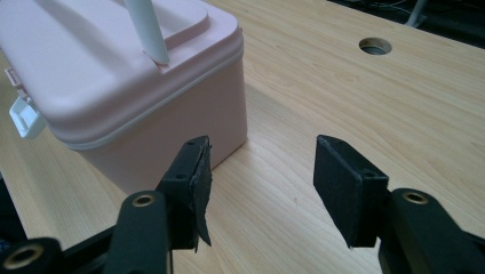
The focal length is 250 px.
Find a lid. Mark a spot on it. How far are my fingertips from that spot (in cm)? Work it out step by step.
Where the fingertips would meet: at (261, 151), depth ≈ 11.2 cm
Lid: at (96, 85), depth ≈ 14.8 cm
Forward = object depth - fingertip depth = 14.8 - 11.2 = 3.6 cm
Right of the fingertips ≈ -9.6 cm
Down from the fingertips ≈ -3.7 cm
Total distance = √(forward² + right² + down²) = √(3.6² + (-9.6)² + (-3.7)²) = 10.9 cm
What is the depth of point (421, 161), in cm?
27.1
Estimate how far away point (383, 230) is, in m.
0.07
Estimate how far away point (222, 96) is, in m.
0.22
